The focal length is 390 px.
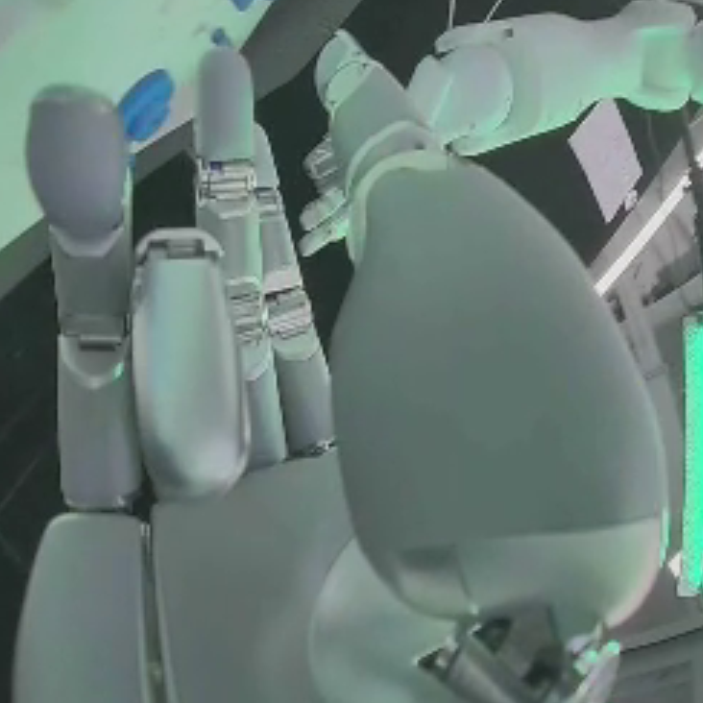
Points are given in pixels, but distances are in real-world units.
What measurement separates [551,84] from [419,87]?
155 mm

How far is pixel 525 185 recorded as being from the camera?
101.3 cm

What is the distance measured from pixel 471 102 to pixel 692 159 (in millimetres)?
537

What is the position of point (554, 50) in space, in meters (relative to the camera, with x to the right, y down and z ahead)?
(0.213, -0.235, 0.310)

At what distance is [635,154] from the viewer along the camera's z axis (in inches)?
39.09

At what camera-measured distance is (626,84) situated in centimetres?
34.6

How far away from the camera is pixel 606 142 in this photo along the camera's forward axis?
0.967 metres

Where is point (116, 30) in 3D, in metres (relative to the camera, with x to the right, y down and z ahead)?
(-0.132, -0.132, 0.156)

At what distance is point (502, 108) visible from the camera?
31.3 cm

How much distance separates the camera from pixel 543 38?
0.308 metres

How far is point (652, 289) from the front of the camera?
2632 millimetres

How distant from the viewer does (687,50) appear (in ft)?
1.010

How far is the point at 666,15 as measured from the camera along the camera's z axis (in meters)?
0.307

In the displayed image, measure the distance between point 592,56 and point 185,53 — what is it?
41.6 cm

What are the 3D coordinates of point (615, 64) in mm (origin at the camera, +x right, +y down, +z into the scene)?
(310, -244, 330)
